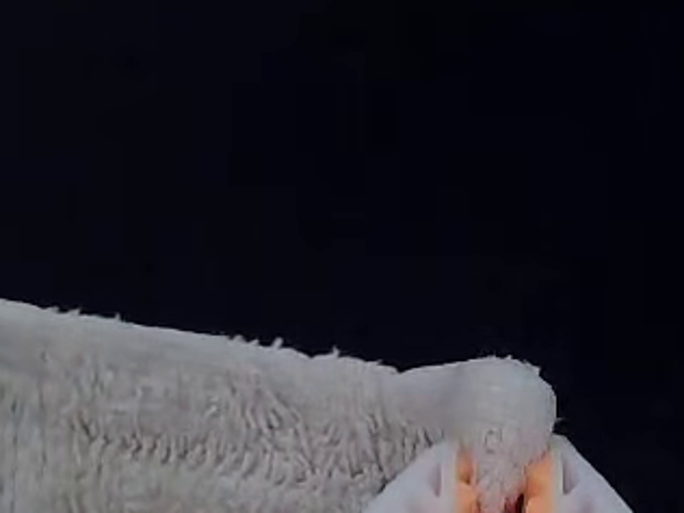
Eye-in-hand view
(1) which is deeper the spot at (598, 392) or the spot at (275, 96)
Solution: The spot at (275, 96) is further.
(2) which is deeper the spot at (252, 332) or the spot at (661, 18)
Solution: The spot at (661, 18) is further.
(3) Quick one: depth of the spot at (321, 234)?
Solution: That's 319 mm.
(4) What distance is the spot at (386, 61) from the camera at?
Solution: The depth is 361 mm.
